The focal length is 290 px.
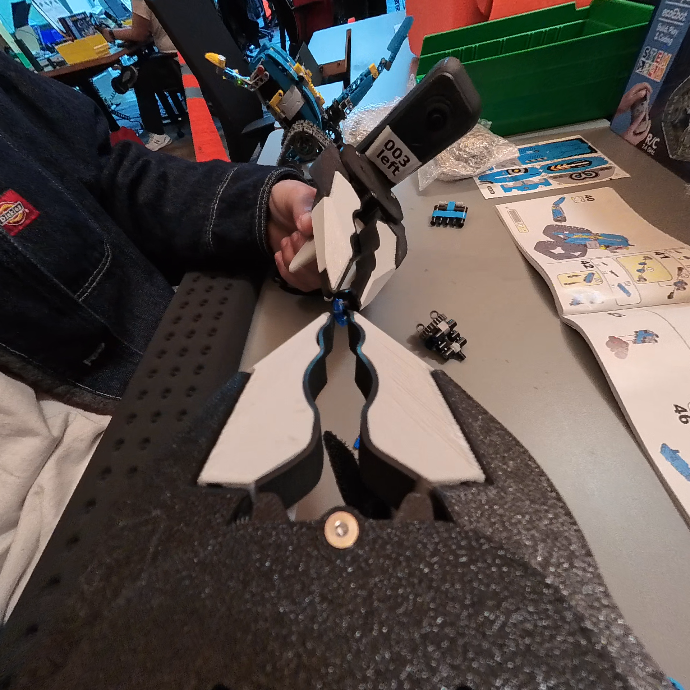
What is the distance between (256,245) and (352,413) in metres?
0.21

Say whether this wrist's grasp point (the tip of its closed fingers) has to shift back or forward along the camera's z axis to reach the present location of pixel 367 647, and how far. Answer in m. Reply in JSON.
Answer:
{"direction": "back", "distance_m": 0.113}

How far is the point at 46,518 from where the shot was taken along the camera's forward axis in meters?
0.22

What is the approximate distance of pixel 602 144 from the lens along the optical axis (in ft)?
1.32

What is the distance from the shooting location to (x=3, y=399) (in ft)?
0.69

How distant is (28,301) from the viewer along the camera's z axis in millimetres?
208

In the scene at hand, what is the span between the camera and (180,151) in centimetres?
280.0

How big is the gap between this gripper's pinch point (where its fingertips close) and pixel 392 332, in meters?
0.13

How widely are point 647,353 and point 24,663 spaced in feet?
1.40

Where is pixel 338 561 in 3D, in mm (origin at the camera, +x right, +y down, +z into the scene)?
(-1, 37, 50)

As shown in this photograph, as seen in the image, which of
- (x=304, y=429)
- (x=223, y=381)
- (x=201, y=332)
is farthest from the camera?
(x=201, y=332)

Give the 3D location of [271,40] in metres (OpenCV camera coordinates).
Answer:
(-0.978, -4.058, 3.853)

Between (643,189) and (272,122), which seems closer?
(643,189)

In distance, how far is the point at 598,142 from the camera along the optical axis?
0.41 m

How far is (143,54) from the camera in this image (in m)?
2.52

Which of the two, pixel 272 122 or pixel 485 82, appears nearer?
pixel 485 82

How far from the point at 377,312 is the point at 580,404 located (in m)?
0.18

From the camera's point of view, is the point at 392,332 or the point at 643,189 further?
the point at 643,189

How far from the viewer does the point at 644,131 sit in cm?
37.0

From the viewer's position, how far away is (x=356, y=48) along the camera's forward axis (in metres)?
1.00

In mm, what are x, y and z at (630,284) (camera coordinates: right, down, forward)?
(245, -52, 248)

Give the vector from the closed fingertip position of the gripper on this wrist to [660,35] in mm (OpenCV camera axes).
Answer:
(360, -338, 177)

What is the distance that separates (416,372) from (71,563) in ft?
0.81

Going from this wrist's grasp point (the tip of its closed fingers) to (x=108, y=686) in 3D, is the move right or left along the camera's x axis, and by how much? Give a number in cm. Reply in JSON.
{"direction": "left", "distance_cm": 2.9}

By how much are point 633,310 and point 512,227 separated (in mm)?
146

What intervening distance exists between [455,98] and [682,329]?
23.3cm

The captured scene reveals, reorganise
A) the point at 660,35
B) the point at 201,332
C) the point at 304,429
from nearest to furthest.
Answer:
the point at 304,429 < the point at 201,332 < the point at 660,35
